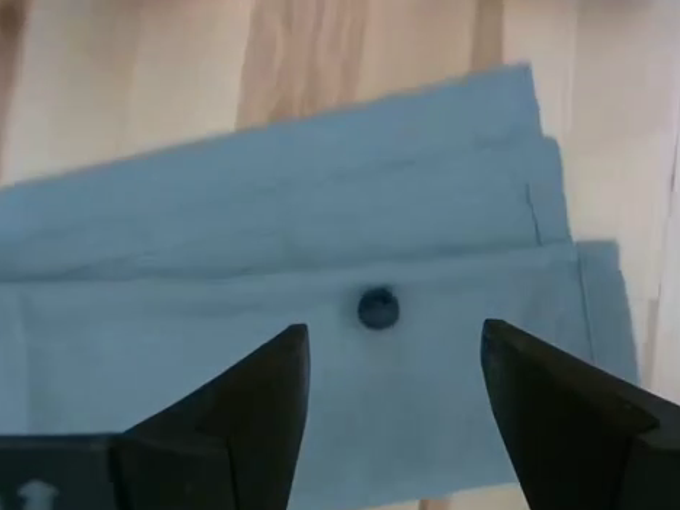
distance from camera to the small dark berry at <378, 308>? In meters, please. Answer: 0.173
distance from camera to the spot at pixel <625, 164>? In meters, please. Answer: 0.189
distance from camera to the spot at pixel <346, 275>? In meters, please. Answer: 0.177
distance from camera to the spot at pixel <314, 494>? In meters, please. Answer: 0.167
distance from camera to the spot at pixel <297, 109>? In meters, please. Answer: 0.187
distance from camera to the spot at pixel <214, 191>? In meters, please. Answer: 0.182
